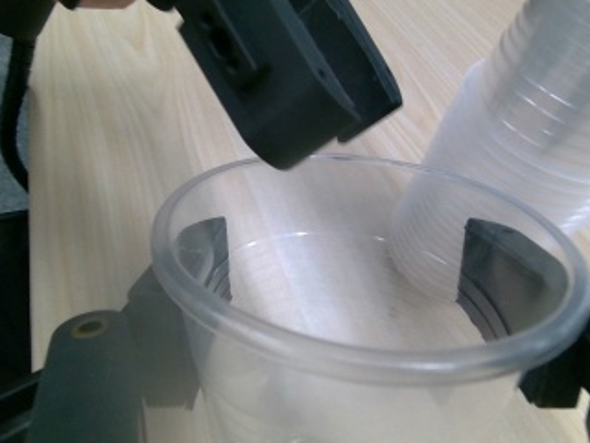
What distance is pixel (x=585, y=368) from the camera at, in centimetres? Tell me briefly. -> Pixel (x=585, y=368) lies at roughly 7.1 cm from the camera.
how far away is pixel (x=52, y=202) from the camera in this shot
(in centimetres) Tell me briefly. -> Pixel (x=52, y=202) sits 20.9 cm from the camera.
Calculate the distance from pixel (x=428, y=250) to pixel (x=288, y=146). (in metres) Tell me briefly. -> A straight line from pixel (x=428, y=250) to pixel (x=288, y=146) would be 0.105 m long.
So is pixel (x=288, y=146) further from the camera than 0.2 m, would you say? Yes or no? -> no
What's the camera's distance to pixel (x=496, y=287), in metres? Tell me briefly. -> Relative to the camera, pixel (x=496, y=287) sits at a depth of 0.119 m.
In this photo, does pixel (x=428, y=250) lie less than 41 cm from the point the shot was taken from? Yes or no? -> yes
